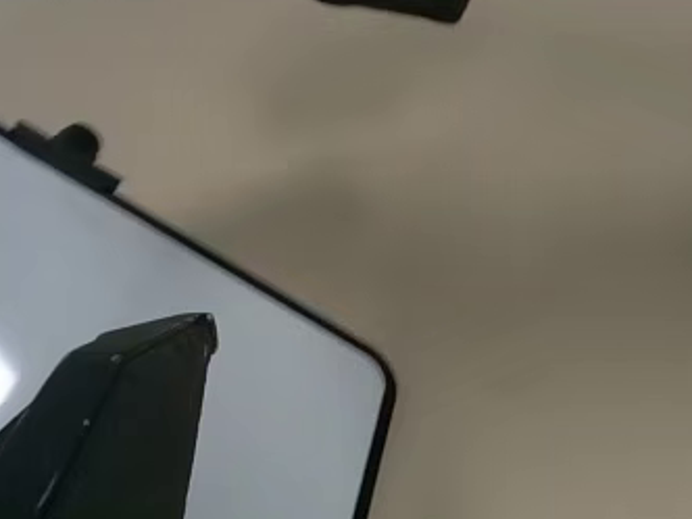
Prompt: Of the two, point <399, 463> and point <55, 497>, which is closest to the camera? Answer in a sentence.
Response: That's point <55, 497>.

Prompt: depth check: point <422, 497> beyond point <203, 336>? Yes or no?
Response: yes

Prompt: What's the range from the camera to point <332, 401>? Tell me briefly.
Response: Approximately 10.8 inches.

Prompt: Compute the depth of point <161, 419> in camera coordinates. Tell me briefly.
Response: 3.4 inches or so.

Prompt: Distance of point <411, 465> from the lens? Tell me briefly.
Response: Somewhere near 10.6 inches.

